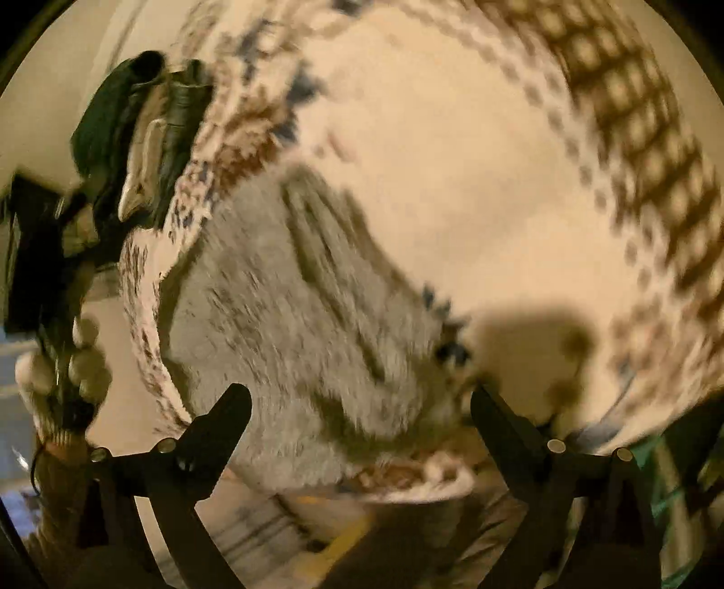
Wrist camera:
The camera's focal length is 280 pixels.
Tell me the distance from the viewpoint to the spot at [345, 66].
approx. 11.0 cm
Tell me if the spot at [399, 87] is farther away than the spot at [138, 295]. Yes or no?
no
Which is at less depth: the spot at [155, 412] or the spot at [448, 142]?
the spot at [448, 142]
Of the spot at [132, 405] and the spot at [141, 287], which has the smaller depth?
the spot at [141, 287]
